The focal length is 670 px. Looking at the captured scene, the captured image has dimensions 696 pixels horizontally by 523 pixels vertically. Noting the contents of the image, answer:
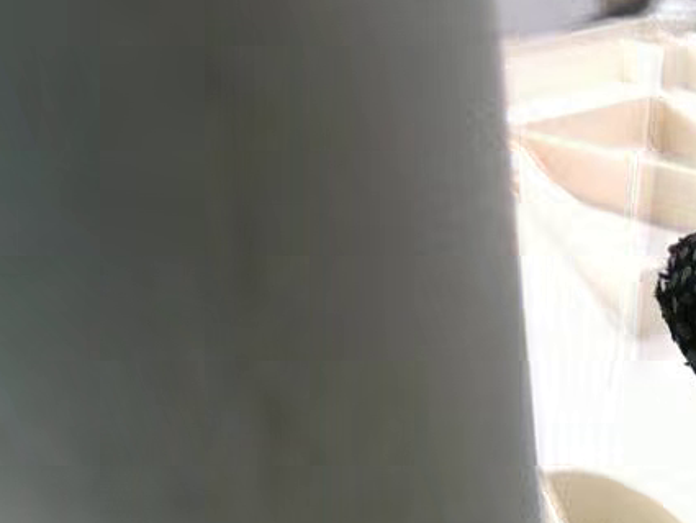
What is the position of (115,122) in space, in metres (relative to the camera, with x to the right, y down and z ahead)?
(-0.016, -0.010, 0.047)

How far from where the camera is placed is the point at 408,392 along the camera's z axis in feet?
0.199

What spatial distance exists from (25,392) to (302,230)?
27 mm

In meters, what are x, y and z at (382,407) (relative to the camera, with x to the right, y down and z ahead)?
(0.003, 0.013, 0.060)

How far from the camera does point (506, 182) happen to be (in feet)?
0.204

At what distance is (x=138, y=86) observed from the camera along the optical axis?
46 millimetres

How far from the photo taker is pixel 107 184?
0.048m

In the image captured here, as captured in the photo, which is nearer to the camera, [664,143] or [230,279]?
[230,279]

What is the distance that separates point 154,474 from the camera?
6.0 cm

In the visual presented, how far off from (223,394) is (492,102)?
3.5 centimetres

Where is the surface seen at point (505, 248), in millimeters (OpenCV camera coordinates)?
(15, -1, 63)

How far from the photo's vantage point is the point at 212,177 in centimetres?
4.9

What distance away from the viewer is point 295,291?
0.178 feet

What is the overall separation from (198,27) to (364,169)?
0.016 meters

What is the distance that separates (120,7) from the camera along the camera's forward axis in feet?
0.147

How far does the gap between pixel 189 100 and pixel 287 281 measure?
0.052 feet

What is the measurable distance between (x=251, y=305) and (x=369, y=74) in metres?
0.021

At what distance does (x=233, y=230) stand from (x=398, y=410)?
23 mm

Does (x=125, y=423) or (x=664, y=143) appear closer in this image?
(x=125, y=423)

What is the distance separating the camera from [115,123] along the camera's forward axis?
0.154ft

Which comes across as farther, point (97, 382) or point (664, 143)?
point (664, 143)
